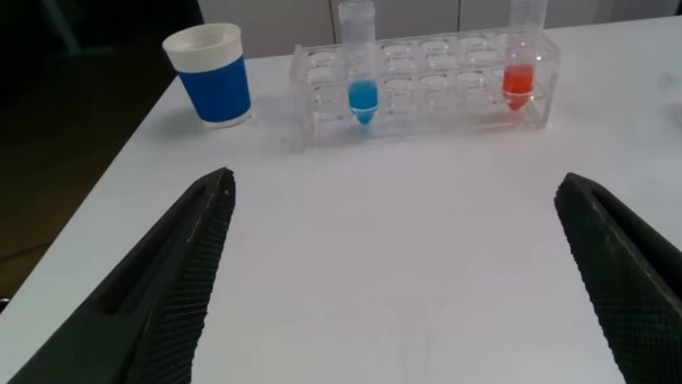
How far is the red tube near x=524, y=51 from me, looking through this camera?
369 mm
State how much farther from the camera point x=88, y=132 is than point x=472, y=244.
1877 mm
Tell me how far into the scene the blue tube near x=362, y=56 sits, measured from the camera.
382 mm
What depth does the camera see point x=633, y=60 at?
480 mm
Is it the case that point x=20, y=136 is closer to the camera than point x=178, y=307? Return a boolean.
False
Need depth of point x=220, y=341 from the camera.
263 mm
